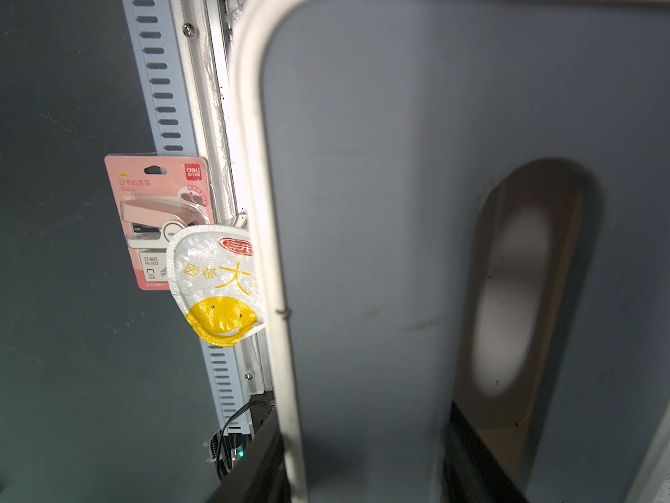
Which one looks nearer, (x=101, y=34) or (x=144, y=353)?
(x=101, y=34)

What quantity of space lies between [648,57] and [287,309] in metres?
0.09

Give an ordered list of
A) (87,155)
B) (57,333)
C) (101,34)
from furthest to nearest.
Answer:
(57,333) → (87,155) → (101,34)

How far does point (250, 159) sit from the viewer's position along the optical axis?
0.06 metres

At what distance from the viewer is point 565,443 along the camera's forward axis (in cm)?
8.2

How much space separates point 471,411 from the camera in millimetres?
139

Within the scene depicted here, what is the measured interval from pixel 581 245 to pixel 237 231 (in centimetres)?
19.8

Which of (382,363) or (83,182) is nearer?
(382,363)

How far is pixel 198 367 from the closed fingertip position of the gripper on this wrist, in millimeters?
347

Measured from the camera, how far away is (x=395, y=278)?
63 mm

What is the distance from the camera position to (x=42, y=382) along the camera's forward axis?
397 millimetres

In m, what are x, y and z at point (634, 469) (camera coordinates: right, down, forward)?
(0.100, 0.068, 0.083)

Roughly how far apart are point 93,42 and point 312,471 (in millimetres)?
360

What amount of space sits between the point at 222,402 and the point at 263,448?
1.227ft

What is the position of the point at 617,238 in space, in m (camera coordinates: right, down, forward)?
(0.067, -0.003, 0.060)

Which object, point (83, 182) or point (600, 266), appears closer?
point (600, 266)

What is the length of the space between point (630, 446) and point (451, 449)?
0.06 m

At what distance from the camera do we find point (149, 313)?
1.164 ft

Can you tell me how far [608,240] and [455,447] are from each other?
0.06 meters

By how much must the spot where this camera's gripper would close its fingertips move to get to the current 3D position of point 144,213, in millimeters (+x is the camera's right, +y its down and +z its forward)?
(-190, -85, 195)

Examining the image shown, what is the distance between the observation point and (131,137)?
0.29 metres

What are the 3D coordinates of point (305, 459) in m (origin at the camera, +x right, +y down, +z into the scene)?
(-0.008, 0.056, 0.082)

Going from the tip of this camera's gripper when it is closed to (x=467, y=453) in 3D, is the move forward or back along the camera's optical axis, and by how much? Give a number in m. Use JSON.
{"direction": "back", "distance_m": 0.027}

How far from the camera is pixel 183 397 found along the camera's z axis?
39.3cm

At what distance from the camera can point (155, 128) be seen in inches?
11.39

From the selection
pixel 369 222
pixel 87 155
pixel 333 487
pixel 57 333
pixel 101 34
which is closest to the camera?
pixel 369 222

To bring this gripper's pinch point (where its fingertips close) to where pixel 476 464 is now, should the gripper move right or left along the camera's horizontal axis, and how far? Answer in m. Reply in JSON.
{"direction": "right", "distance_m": 0.023}
